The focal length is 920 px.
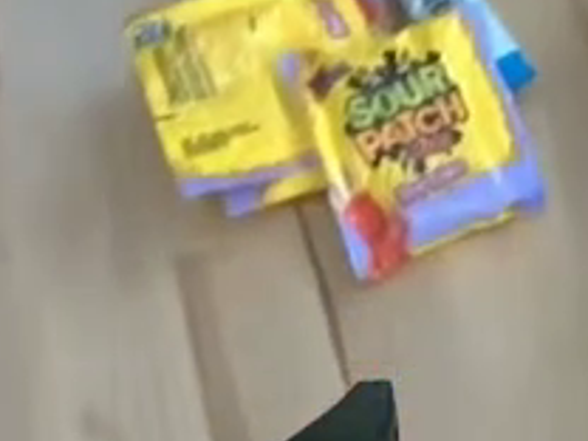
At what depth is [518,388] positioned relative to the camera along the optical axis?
287 mm

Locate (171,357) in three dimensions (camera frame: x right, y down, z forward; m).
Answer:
(-0.037, 0.044, 0.308)

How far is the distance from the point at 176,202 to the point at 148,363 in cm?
5.6

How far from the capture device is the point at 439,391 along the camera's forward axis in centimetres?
29.1

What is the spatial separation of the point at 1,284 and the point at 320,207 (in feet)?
0.346

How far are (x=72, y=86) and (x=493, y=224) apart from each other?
158 mm

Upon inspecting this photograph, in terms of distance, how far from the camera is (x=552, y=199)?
0.312 meters

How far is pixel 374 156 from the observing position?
30.5 cm

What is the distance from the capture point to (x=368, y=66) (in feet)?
1.019

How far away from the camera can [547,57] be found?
0.335 m

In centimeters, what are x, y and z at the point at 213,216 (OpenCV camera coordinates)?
(-2.5, -0.1, 32.6)

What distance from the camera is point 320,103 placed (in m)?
0.315

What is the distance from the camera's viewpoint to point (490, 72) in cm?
30.9

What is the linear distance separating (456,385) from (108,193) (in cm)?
13.5

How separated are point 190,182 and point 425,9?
102 millimetres

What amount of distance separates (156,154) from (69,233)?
39mm

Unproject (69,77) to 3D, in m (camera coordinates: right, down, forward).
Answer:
(-0.076, -0.050, 0.355)

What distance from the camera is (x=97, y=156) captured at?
0.341 meters
